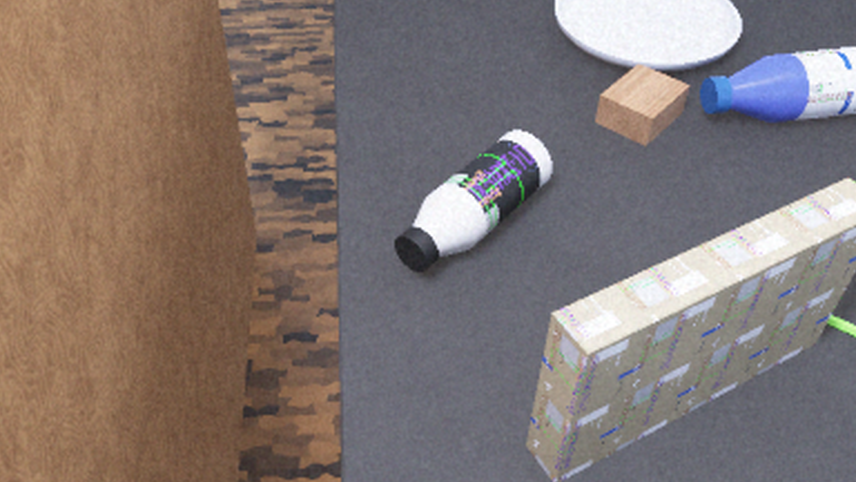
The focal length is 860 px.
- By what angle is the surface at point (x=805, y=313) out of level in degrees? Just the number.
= 90
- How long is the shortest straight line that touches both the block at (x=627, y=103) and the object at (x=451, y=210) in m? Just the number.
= 0.104
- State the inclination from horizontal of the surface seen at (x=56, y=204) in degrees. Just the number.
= 90
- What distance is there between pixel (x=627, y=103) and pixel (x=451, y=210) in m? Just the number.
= 0.212
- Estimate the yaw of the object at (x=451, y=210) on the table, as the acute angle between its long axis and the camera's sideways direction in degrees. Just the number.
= 50
